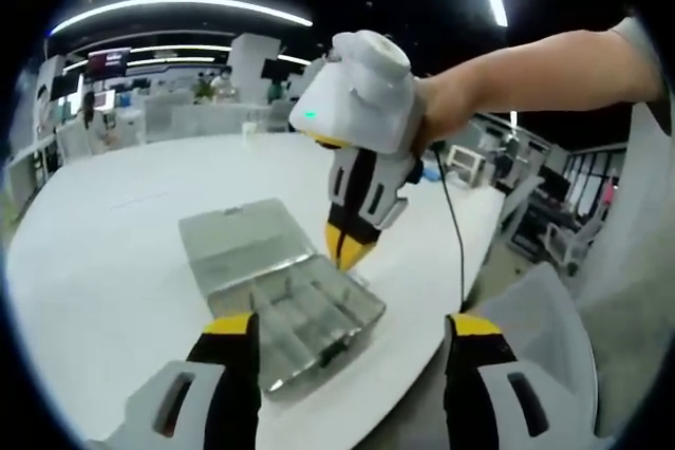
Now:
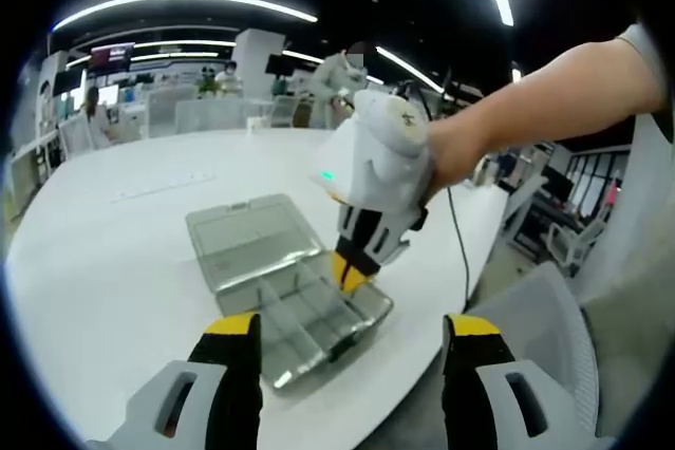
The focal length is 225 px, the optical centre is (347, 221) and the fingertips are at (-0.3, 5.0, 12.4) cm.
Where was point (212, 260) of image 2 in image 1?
[204, 265]
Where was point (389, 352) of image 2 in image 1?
[381, 356]
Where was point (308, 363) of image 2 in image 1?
[300, 367]
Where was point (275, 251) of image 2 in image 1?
[267, 257]
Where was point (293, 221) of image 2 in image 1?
[285, 226]
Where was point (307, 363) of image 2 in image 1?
[299, 367]
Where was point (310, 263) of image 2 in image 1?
[301, 267]
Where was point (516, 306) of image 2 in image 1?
[514, 307]
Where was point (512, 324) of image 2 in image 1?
[511, 325]
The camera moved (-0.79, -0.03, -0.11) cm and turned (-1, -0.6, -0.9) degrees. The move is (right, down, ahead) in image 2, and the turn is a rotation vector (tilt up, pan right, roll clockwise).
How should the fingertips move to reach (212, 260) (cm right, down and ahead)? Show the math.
Same point in image 1: (204, 265)
Lens distortion: too large to triangulate
Depth by eye ≈ 22.7 cm
Right of the camera ≈ -15.8 cm
Down from the camera ≈ 4.6 cm
Offset = (right, down, depth) - fingertips = (-15.8, 4.6, 22.7) - (-0.3, 5.0, 12.4) = (-15.5, -0.4, 10.3) cm
Would the fingertips close on that exact spot? no
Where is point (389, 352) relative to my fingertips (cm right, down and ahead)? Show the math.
Same point in image 1: (381, 356)
Lens distortion: too large to triangulate
Depth by eye ≈ 23.3 cm
Right of the camera ≈ 5.0 cm
Down from the camera ≈ 15.7 cm
Offset = (right, down, depth) - fingertips = (5.0, 15.7, 23.3) - (-0.3, 5.0, 12.4) = (5.3, 10.7, 10.9) cm
Would the fingertips close on that exact spot? no
